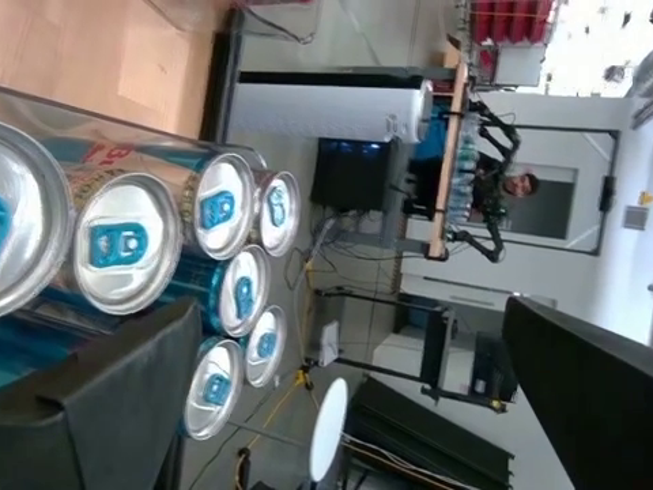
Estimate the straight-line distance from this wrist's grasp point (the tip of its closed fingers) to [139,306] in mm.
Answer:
98

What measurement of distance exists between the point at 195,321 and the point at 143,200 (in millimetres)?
82

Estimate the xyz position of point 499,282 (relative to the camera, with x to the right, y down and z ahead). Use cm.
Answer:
(160.2, 34.4, 413.3)

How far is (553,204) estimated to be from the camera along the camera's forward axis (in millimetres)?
3739

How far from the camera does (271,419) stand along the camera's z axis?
107.45 inches

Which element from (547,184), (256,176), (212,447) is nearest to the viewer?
(256,176)

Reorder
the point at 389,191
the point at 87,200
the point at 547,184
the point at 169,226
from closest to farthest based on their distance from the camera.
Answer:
the point at 87,200 → the point at 169,226 → the point at 389,191 → the point at 547,184

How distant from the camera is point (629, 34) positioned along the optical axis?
3899mm

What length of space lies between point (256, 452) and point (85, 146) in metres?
2.717

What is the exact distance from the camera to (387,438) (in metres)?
3.637

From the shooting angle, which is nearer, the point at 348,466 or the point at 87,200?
the point at 87,200

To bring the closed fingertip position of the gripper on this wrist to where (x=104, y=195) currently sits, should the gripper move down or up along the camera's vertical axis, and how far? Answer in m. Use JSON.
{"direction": "up", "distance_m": 0.035}

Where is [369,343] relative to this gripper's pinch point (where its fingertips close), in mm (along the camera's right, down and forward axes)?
(377, 873, 3920)

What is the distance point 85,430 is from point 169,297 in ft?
0.543

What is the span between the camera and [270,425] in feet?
8.912

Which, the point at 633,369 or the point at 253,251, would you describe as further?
the point at 253,251

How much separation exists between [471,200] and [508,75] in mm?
2741

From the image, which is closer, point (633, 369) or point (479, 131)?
point (633, 369)

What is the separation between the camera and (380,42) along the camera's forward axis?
3.496 metres

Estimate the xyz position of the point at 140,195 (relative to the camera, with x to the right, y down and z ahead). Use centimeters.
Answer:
(-6.9, -1.9, 16.3)

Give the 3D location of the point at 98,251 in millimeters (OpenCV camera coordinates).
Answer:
(-76, 2, 146)

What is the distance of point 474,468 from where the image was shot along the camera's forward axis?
3.363 meters

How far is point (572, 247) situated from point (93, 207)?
4.151 metres

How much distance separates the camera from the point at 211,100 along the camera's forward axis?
40.7 centimetres

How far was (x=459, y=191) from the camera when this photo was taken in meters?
3.149

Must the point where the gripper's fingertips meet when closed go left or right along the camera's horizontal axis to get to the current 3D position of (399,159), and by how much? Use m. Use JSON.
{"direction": "right", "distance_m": 0.491}

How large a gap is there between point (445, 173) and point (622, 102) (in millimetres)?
2066
